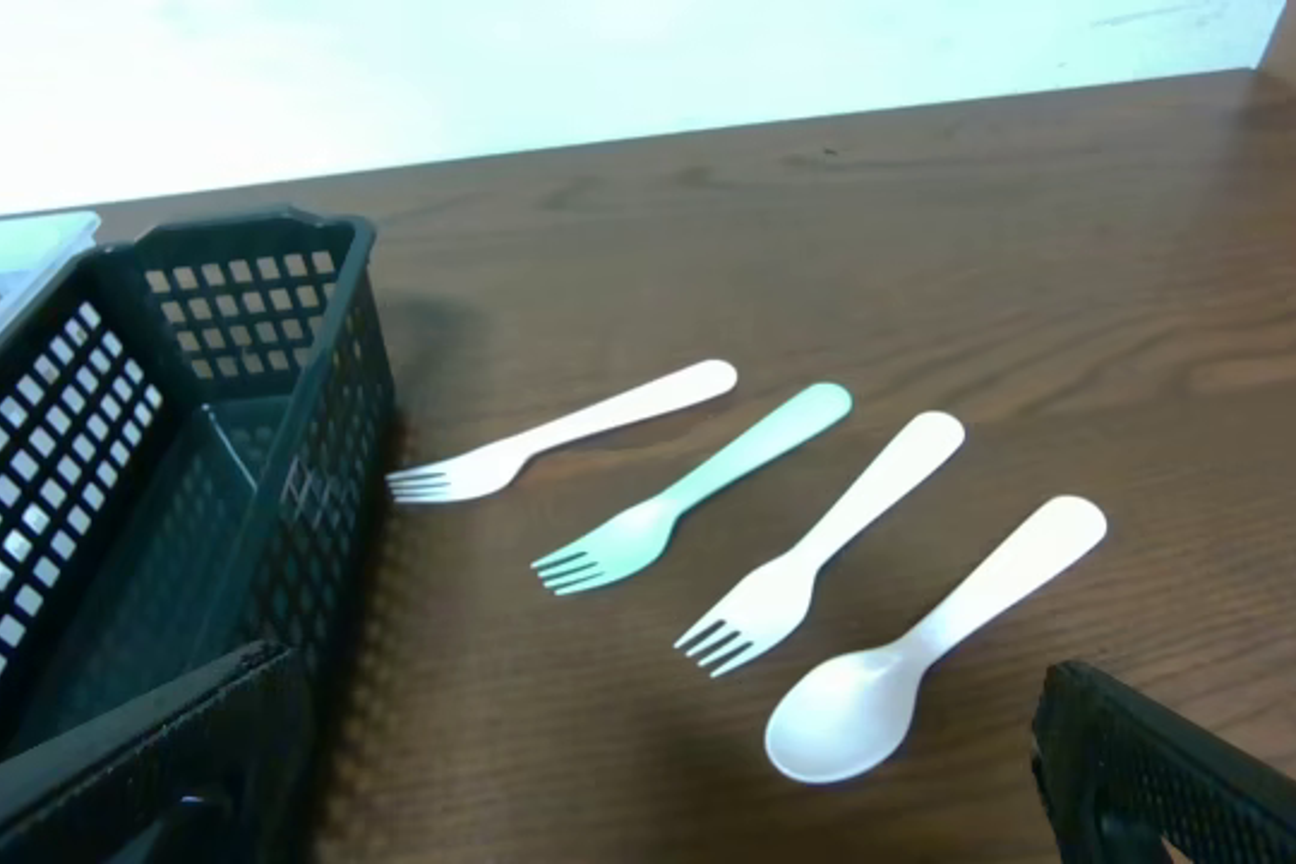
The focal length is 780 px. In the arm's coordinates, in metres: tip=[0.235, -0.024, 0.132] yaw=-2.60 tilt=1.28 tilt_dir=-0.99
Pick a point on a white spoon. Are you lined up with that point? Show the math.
White spoon: pixel (925, 649)
Where the gripper would land if lowered vertically: below the picture
Gap right in the picture ≈ 0.069 m
Gap up in the picture ≈ 0.096 m
Picture right, in the arm's axes = (cos(yaw), sin(yaw)) = (cos(-2.60), sin(-2.60)) = (-0.857, -0.516)
Picture up, in the arm's axes = (-sin(yaw), cos(yaw)) = (0.516, -0.857)
Move = gap right · picture right + gap up · picture up = 0.069 · (-0.857, -0.516) + 0.096 · (0.516, -0.857) = (-0.010, -0.118) m
Goal = tip + move = (0.235, -0.024) + (-0.010, -0.118) = (0.225, -0.142) m
Distance to move = √((-0.010)² + (-0.118)²) = 0.118 m
Lined up (within 0.02 m)? 0.118 ≥ 0.02, so no
